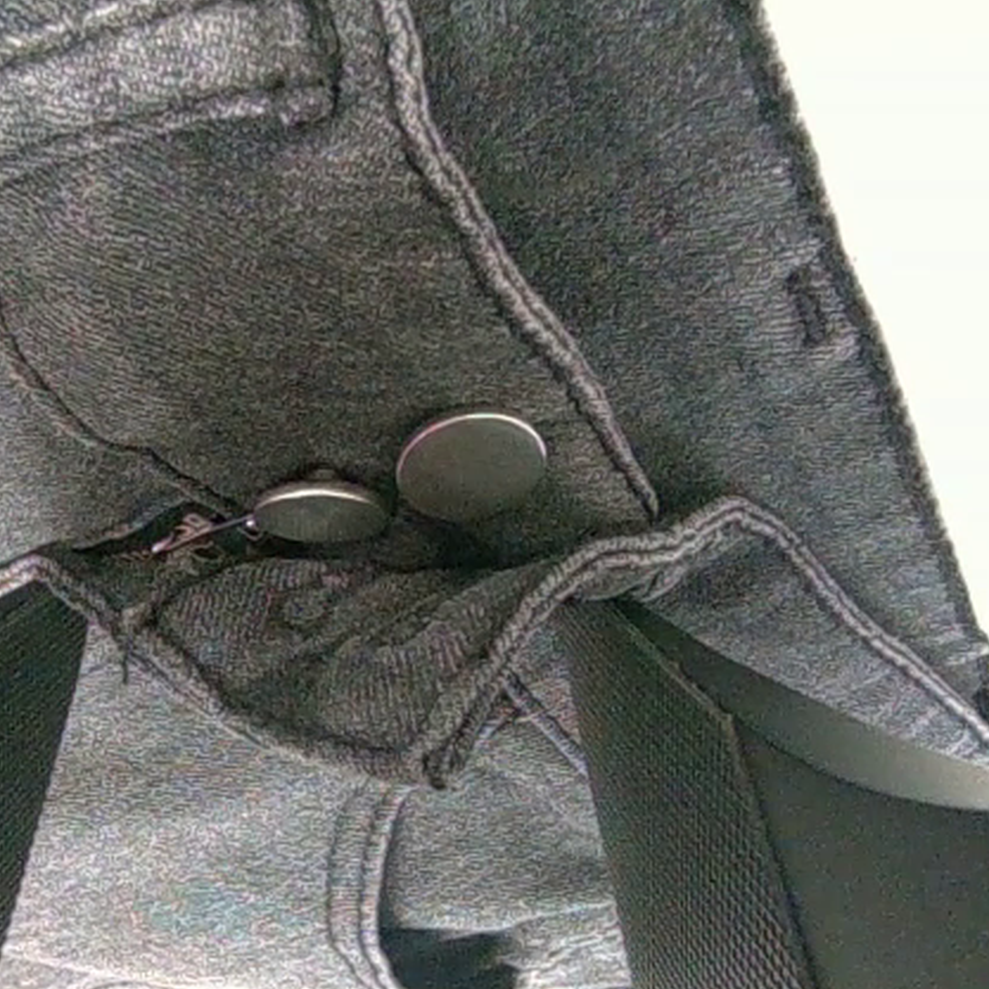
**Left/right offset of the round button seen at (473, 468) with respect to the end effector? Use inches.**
0.8in to the right, roughly.

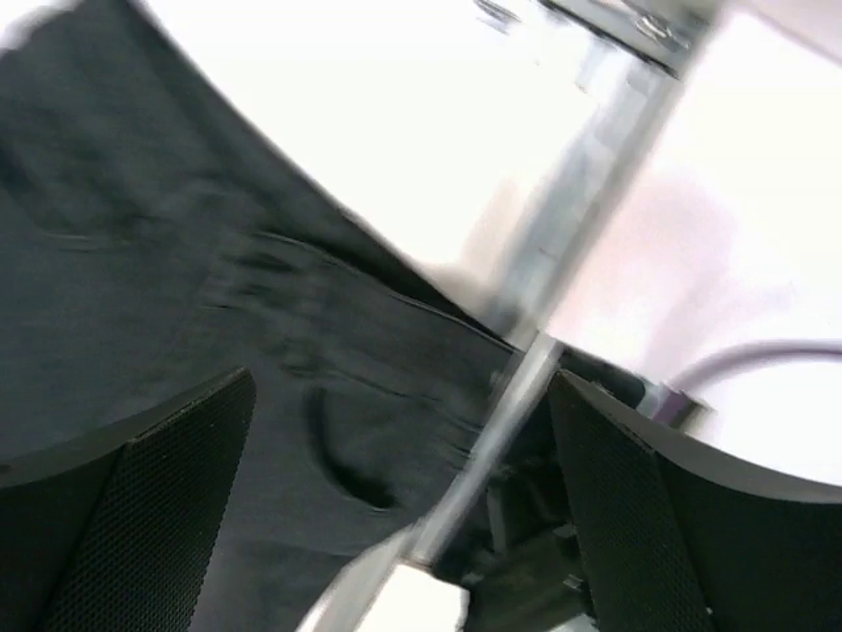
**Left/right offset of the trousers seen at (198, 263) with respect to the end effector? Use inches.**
4.4in to the left, roughly.

